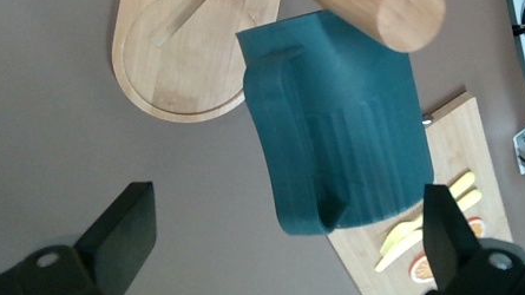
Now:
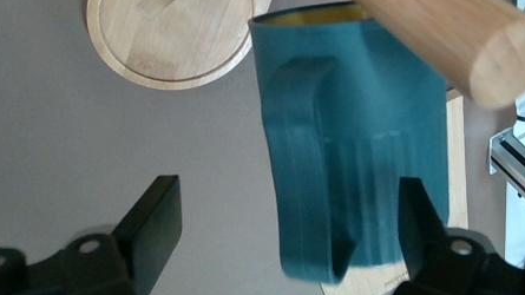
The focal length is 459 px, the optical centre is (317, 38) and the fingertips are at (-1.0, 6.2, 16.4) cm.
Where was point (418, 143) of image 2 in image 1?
[386, 111]
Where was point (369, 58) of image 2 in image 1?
[330, 42]
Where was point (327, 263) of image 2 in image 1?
[315, 216]
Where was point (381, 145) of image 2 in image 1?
[353, 114]
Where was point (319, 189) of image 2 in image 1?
[299, 151]
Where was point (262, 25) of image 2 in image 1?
[244, 31]
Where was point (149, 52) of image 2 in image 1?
[171, 89]
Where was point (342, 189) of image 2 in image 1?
[327, 157]
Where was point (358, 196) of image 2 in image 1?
[341, 162]
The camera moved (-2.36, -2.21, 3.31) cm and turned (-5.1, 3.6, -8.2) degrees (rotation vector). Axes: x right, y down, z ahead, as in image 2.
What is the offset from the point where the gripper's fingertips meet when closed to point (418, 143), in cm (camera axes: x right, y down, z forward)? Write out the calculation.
In image 1: (386, 111)
Lens distortion: small
With the camera's turn undone = (386, 111) rotated by (5.1, -3.6, 8.2) degrees = (348, 76)
Parallax in x = 348 - 418 = -70 px
Pixels from centre = 348 - 317 = 31 px
Depth = (focal length · move right - pixels from centre · move ahead) / parallax = (459 · (-2.36) - 31 · 3.31) / (-70) = (-1083.24 - 102.61) / (-70) = -1185.85 / (-70) = 16.9 cm
Right of the camera = (x - centre x) · depth / focal length = (418 - 317) · 16.9 / 459 = 3.7 cm
Down from the camera = (y - centre y) · depth / focal length = (143 - 38) · 16.9 / 459 = 3.9 cm
Offset = (right, down, depth) - fingertips = (3.7, 3.9, 16.9) - (-1.0, 6.2, 16.4) = (4.7, -2.3, 0.5) cm
Between the fingers? no
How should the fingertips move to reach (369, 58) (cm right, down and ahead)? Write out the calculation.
In image 1: (330, 42)
Lens distortion: small
With the camera's turn undone = (330, 42) rotated by (5.1, -3.6, 8.2) degrees = (303, 1)
Parallax in x = 303 - 369 = -66 px
Pixels from centre = 303 - 317 = -14 px
Depth = (focal length · move right - pixels from centre · move ahead) / parallax = (459 · (-2.36) - (-14) · 3.31) / (-66) = (-1083.24 - (-46.34)) / (-66) = -1036.9 / (-66) = 15.7 cm
Right of the camera = (x - centre x) · depth / focal length = (369 - 317) · 15.7 / 459 = 1.8 cm
Down from the camera = (y - centre y) · depth / focal length = (58 - 38) · 15.7 / 459 = 0.7 cm
Offset = (right, down, depth) - fingertips = (1.8, 0.7, 15.7) - (-1.0, 6.2, 16.4) = (2.8, -5.5, -0.7) cm
Between the fingers? no
